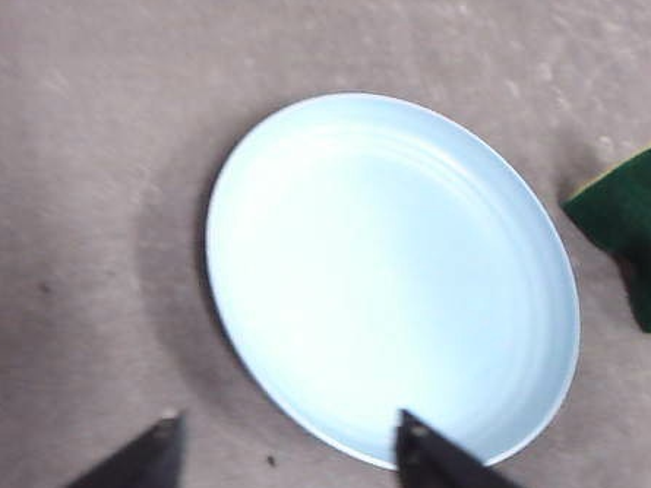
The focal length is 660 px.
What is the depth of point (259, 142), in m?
0.341
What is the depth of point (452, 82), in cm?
43.1
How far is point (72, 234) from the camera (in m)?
0.301
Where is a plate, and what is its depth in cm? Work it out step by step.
Location: (391, 272)
Opposite edges: (245, 137), (539, 430)
Apparent size = √((539 - 245)² + (430 - 137)²) = 415 px
Real size ≈ 20.1 cm
Depth = focal length · real size / apparent size = 660 · 20.1 / 415 = 32.0 cm
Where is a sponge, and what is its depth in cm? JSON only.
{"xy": [648, 211], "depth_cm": 38.5}
